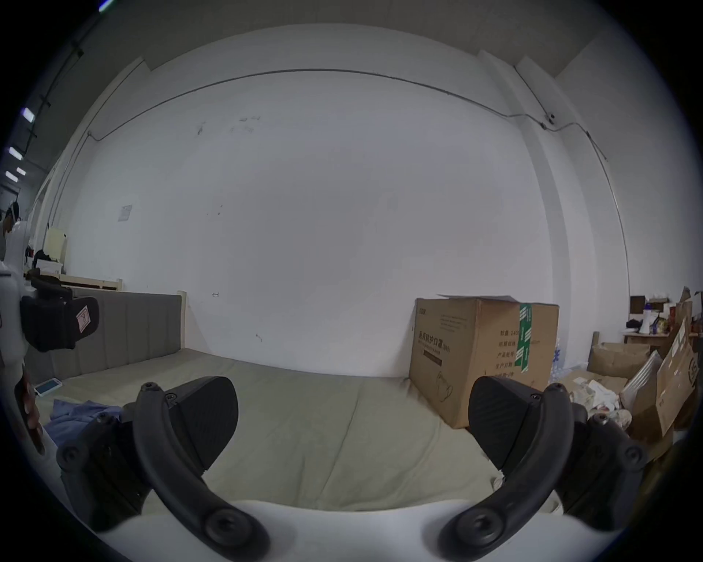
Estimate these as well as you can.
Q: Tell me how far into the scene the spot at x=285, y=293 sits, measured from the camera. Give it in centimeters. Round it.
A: 118 cm
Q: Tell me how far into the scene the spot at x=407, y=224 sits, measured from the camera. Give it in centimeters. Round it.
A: 126 cm
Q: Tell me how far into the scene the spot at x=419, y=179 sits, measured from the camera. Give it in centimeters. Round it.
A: 129 cm
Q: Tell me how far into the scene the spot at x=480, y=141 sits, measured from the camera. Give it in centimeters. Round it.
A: 135 cm
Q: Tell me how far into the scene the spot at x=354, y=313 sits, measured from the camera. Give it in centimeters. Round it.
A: 120 cm
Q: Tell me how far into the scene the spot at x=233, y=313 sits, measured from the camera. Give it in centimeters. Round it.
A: 115 cm
